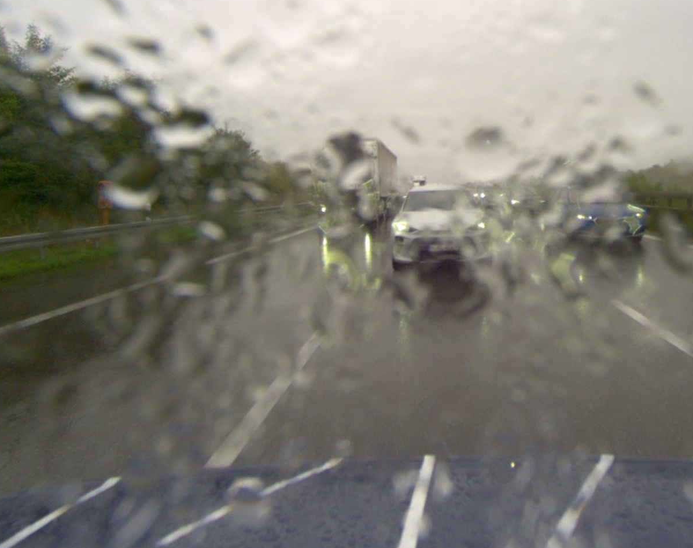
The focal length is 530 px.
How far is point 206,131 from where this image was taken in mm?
37011

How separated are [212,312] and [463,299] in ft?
11.7

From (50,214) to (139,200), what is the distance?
5426 millimetres

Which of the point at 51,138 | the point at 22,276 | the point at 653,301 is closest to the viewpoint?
the point at 653,301

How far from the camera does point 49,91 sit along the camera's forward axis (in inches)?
861

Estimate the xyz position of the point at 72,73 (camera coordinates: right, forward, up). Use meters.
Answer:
(-10.13, 20.95, 7.69)

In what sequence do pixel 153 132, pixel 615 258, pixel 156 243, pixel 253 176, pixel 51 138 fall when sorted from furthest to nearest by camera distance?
pixel 253 176 > pixel 153 132 > pixel 51 138 > pixel 156 243 > pixel 615 258

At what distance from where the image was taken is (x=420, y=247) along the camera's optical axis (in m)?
8.90

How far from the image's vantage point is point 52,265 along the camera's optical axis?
13.9 metres

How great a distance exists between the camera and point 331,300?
826cm

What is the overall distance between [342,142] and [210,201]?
32.6 ft

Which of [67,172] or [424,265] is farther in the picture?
[67,172]

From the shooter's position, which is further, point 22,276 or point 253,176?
point 253,176

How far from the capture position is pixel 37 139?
1928cm

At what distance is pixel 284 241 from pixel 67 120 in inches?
377

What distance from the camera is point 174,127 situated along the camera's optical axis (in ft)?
87.6

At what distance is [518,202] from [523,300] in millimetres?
19590

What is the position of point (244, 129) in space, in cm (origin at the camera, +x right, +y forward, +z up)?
(-665, 3659, 1000)

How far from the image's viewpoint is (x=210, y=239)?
70.5ft

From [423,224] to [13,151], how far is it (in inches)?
567

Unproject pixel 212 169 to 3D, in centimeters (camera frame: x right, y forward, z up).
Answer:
(-707, 3017, 591)

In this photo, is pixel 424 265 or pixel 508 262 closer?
pixel 424 265

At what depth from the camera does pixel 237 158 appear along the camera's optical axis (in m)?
36.0
